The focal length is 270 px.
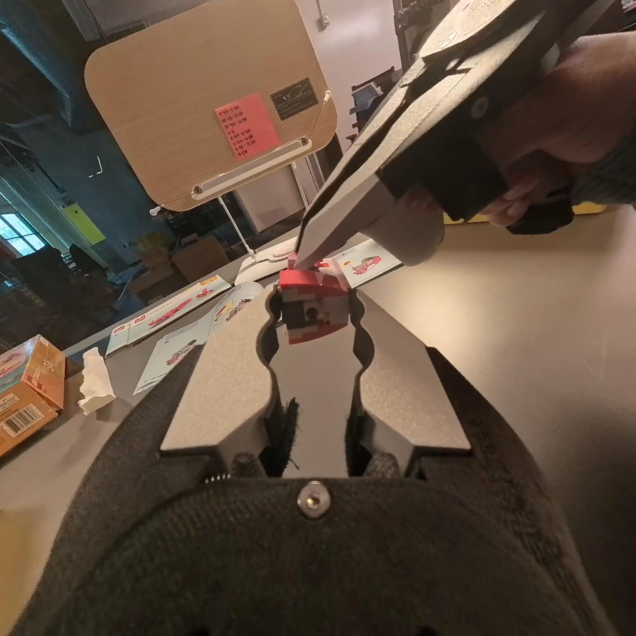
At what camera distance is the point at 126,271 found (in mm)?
4329

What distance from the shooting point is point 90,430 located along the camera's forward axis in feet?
0.99

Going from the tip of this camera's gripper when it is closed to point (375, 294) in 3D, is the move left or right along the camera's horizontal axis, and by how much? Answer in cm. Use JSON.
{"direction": "right", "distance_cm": 6.7}

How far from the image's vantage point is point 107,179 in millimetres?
4137

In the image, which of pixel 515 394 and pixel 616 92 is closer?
pixel 616 92

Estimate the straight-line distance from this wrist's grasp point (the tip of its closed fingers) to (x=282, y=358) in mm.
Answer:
144

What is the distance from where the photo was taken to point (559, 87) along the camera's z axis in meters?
0.10

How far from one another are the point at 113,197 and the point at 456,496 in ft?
18.55

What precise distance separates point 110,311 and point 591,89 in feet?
14.68

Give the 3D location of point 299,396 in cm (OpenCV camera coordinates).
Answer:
(-1.6, 6.7, 22.9)

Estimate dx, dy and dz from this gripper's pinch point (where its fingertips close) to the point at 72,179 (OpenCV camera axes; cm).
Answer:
(-371.8, -209.1, 389.2)

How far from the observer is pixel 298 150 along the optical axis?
1.472 feet

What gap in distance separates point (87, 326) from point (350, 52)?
550.5 centimetres

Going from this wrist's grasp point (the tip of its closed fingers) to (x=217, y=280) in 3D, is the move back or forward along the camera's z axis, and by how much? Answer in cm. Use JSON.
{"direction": "forward", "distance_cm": 41.2}

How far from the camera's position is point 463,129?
91 millimetres

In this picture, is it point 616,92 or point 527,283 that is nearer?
point 616,92

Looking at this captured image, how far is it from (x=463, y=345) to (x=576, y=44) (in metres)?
0.17

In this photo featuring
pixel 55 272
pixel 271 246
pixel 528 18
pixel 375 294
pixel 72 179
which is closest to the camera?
pixel 528 18

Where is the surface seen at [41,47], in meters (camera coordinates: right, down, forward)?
(-3.084, -3.010, 2.974)

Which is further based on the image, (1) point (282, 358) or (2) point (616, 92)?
(1) point (282, 358)

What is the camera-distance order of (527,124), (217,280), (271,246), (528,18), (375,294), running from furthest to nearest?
1. (271,246)
2. (217,280)
3. (375,294)
4. (527,124)
5. (528,18)

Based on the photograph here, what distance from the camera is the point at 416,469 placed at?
63mm

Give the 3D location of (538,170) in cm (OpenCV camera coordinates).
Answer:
(10.8, -7.2, 13.0)

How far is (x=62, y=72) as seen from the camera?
3233 mm

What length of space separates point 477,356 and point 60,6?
4806 millimetres

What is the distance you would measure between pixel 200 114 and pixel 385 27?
5841 mm

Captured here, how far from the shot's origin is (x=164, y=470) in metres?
0.06
